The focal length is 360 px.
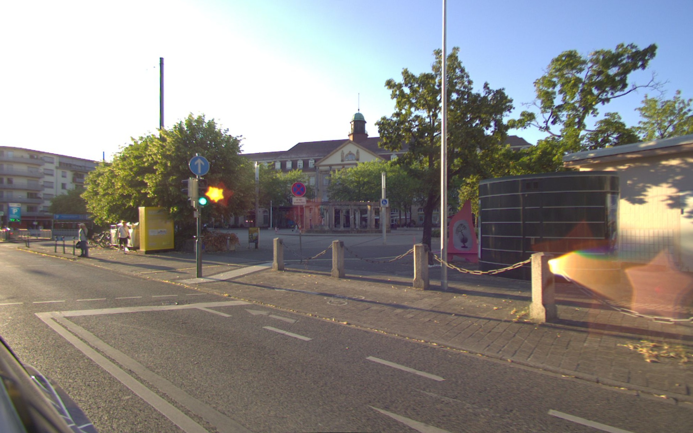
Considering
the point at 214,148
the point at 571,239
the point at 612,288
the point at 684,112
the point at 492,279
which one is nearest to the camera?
the point at 612,288

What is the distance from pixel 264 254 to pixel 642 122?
25.8m

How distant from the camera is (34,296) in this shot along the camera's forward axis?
7957 millimetres

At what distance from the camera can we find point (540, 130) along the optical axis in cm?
2084

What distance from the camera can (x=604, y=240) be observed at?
8.57 m

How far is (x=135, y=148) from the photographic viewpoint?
22.2m

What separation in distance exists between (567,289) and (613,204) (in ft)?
7.78

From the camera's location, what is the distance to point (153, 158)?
18.8 m

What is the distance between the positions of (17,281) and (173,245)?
955cm

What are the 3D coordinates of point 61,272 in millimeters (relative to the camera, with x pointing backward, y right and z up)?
(-13293, -10322, -2044)

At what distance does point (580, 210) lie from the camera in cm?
862

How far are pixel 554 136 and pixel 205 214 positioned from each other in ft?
67.3

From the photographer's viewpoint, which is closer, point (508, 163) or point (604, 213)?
point (604, 213)

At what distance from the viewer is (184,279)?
11444mm

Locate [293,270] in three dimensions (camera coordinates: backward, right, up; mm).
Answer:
(-12199, -1619, -1828)

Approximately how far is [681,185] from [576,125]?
8.09 m

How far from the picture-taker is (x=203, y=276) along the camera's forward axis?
11594 mm

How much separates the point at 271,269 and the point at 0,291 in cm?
708

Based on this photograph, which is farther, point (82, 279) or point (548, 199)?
point (82, 279)

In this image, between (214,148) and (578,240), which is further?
(214,148)

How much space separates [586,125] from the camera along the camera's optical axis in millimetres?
17804

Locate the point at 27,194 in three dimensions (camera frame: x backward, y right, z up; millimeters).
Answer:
(-79492, -69203, 4452)

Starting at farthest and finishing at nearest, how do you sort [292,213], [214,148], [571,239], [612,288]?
[292,213]
[214,148]
[571,239]
[612,288]
